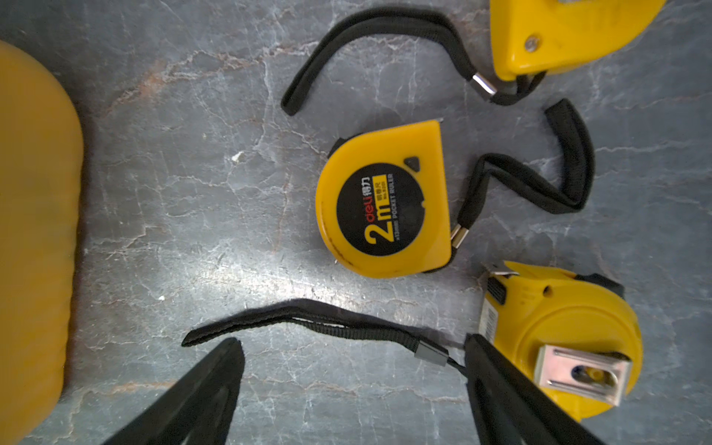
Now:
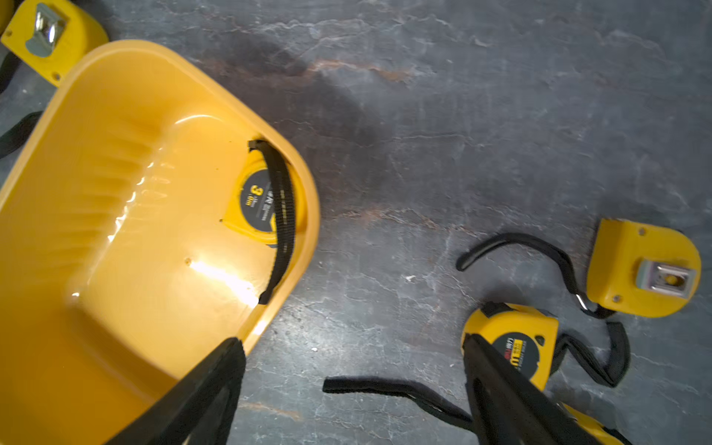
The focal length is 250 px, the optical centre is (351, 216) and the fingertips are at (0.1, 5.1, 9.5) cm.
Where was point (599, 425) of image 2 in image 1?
[567, 275]
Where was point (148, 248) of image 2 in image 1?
out of view
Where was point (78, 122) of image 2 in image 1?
out of view
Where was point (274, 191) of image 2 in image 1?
out of view
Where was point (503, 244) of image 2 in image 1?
[343, 46]
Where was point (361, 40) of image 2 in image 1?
out of view
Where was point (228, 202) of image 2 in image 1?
out of view
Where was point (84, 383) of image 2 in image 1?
out of view
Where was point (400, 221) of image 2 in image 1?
[193, 77]
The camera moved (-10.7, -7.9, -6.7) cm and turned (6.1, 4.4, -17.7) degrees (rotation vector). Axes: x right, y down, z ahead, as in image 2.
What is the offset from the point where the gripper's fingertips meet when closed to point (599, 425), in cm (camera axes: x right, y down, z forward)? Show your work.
In image 1: (567, 275)
Lens distortion: small
Without the rotation = (567, 275) rotated by (-6.1, -4.4, 17.7) degrees = (513, 359)
Parallax in x = 513 − 599 = -86 px
Pixels from centre = 513 − 351 = 162 px
Depth = (focal length × move right − pixels from centre × move ahead) ÷ parallax = (250 × (-10.7) − 162 × (-6.7)) ÷ (-86) = (-2675 − (-1085.4)) ÷ (-86) = -1589.6 ÷ (-86) = 18.5 cm
Right of the camera ≈ 18.5 cm
Down from the camera ≈ 14.5 cm
From the fingertips = (right, down, depth) − fingertips = (18.5, 14.5, 18.5) − (0.1, 5.1, 9.5) = (18.4, 9.4, 9.0) cm
Between the fingers? no
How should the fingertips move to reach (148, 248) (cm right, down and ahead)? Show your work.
In image 1: out of view, so can't triangulate
Estimated depth ≈ 20.7 cm
Right of the camera = (x − centre x) × depth ÷ focal length = (148 − 351) × 20.7 ÷ 250 = -16.8 cm
Down from the camera = (y − centre y) × depth ÷ focal length = (248 − 216) × 20.7 ÷ 250 = 2.6 cm
From the fingertips = (right, down, depth) − fingertips = (-16.8, 2.6, 20.7) − (0.1, 5.1, 9.5) = (-16.9, -2.5, 11.2) cm
Between the fingers? no
